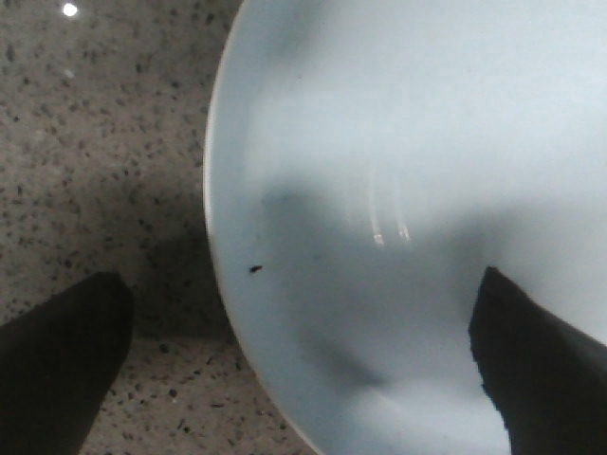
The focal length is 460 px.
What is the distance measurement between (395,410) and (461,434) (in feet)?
0.068

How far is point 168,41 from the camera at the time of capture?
12.2 cm

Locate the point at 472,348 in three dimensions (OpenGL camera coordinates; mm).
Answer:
(38, -32, -107)

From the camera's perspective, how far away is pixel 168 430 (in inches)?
5.25

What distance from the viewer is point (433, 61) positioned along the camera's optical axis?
12.3cm

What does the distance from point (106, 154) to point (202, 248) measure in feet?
0.117

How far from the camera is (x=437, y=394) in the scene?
13.2 centimetres

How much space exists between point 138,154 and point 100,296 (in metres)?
0.047

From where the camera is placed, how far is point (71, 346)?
0.266ft

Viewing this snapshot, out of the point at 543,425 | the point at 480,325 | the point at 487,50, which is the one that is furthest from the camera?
the point at 487,50

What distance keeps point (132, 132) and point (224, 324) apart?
5.8 cm

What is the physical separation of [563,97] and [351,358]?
3.56 inches

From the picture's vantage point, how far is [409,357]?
13.2cm

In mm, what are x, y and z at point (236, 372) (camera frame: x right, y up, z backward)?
(-19, -47, -132)

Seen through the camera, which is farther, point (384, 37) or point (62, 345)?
point (384, 37)

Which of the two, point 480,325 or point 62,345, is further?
point 480,325

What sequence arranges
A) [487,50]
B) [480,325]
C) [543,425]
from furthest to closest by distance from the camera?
1. [487,50]
2. [480,325]
3. [543,425]

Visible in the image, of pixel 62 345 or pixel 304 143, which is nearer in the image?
pixel 62 345

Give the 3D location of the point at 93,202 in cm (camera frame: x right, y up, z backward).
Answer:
(-5.7, 0.1, -12.6)

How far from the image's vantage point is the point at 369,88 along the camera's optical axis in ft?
0.405

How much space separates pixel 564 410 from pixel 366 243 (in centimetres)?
6.4

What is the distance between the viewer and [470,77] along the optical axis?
0.406 ft

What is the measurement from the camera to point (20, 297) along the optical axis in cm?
12.9
